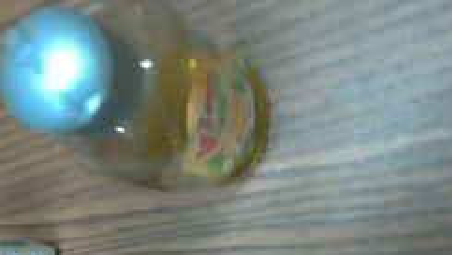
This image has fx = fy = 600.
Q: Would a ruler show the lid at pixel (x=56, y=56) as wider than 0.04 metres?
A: No.
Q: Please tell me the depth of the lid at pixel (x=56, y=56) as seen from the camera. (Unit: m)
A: Looking through the camera, the lid at pixel (x=56, y=56) is about 0.140 metres away.
